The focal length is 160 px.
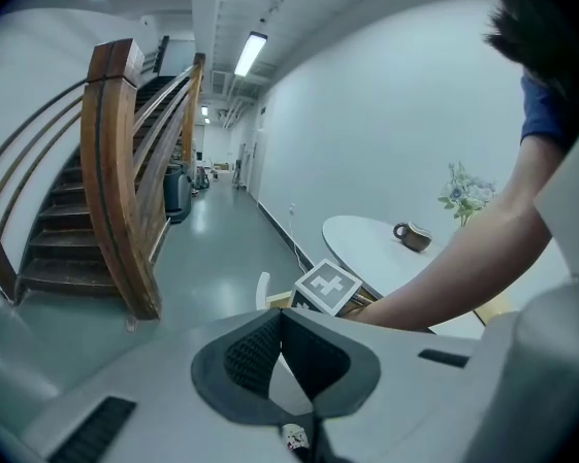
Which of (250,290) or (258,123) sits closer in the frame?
(250,290)

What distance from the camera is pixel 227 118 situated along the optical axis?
3.365 meters

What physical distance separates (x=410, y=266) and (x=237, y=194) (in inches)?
128.44

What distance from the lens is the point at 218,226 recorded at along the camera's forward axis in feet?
5.899

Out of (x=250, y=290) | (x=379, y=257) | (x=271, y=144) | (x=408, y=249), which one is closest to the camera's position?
(x=379, y=257)

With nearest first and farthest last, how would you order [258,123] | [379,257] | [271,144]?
[379,257], [271,144], [258,123]

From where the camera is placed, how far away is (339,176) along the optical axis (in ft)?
3.524

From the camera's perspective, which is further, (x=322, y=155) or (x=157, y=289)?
(x=322, y=155)

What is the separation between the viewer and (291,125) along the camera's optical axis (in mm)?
1637

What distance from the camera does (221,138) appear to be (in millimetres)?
3580

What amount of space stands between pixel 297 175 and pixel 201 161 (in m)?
3.328

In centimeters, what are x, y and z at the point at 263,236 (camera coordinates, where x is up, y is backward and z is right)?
(-6.1, -183.0, -30.6)

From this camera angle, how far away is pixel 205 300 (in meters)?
0.897

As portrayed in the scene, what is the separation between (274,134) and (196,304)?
231.5 centimetres

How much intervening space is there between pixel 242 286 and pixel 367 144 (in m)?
1.286

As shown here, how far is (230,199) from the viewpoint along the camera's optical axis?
9.059 ft

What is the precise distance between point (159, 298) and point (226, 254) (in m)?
0.719

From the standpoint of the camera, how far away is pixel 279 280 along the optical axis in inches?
49.15

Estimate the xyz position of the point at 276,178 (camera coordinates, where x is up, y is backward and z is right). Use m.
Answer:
(0.712, -2.037, -0.175)

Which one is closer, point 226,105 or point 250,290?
point 250,290

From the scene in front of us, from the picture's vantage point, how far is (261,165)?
8.386 feet

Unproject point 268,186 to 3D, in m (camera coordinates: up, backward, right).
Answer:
(0.682, -2.265, -0.303)

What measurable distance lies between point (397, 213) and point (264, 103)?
10.016 feet
